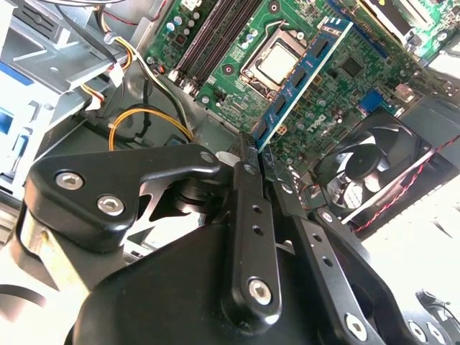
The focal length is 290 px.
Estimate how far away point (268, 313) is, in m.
0.062
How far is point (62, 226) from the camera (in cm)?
7.2
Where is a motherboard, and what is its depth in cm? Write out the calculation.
Pixel: (237, 54)
Endpoints: (180, 86), (441, 86)
Apparent span = 441 - 180 = 261 px
True span: about 25.1 cm
Depth = focal length * true span / apparent span = 290 * 25.1 / 261 = 27.9 cm
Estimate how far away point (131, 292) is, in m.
0.060
